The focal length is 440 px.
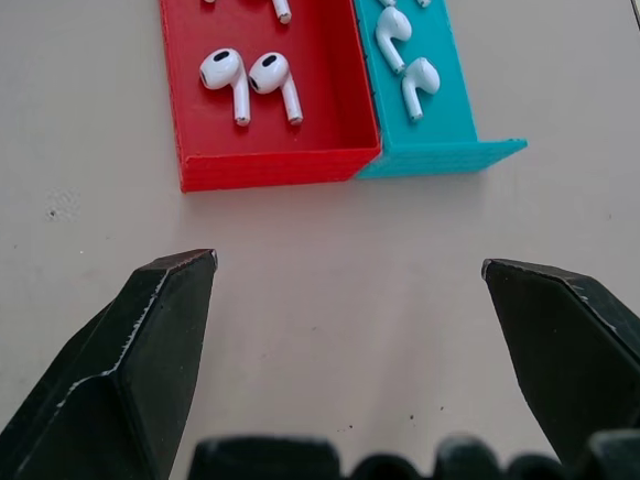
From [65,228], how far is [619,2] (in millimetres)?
352

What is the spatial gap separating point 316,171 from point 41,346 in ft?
0.38

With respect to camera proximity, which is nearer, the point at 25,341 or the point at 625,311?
the point at 625,311

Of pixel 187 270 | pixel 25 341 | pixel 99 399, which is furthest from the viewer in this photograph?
pixel 25 341

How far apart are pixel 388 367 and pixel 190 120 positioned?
0.414 feet

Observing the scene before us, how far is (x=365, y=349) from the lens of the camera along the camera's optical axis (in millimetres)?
175

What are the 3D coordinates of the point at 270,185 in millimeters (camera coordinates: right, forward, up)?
(-21, 181, 23)

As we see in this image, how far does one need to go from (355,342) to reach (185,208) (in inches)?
3.33

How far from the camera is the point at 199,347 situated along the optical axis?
92 millimetres

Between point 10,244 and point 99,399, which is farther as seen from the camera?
point 10,244

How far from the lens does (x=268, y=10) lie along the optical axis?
0.19m

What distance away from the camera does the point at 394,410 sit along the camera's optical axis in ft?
0.56

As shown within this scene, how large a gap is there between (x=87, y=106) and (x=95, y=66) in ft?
0.06

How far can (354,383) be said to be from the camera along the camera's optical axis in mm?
170

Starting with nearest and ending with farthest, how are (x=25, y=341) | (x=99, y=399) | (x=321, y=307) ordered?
(x=99, y=399) → (x=25, y=341) → (x=321, y=307)

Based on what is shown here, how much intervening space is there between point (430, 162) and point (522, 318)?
11.3 cm

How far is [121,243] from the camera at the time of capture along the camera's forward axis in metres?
0.16

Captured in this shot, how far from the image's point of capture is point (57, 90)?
16.1 cm

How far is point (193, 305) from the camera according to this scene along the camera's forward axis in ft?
0.28

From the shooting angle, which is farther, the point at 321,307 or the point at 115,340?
the point at 321,307

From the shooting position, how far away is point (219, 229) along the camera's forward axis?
0.556 feet

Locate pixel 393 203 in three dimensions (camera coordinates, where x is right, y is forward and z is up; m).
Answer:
(0.033, 0.197, 0.017)

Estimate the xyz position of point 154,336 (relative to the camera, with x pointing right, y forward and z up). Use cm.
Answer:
(-2.5, 6.6, -1.5)
